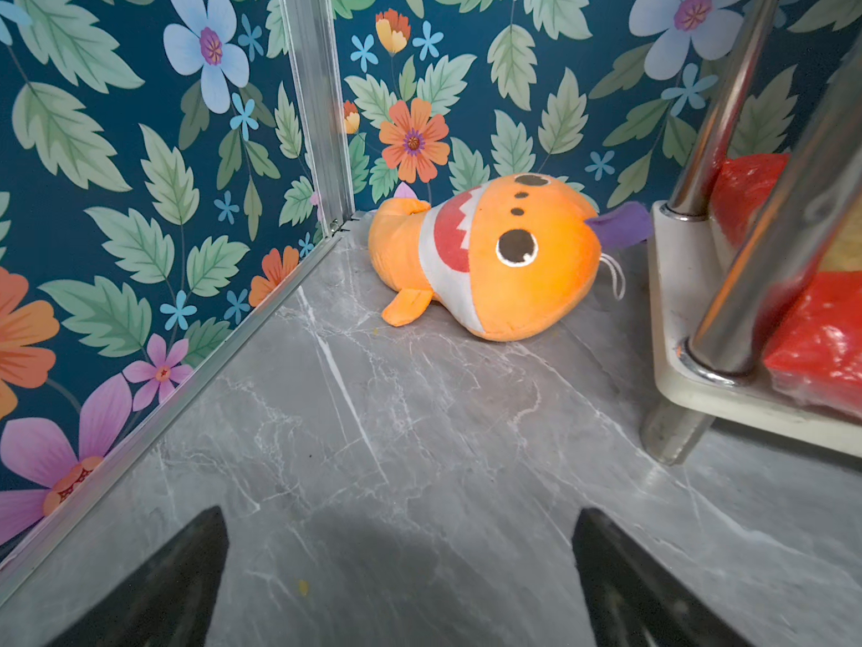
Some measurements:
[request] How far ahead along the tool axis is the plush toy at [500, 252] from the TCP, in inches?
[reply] 6.2
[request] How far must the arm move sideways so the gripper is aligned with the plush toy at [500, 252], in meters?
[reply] right: 0.062
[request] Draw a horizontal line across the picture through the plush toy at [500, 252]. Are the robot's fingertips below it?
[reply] yes
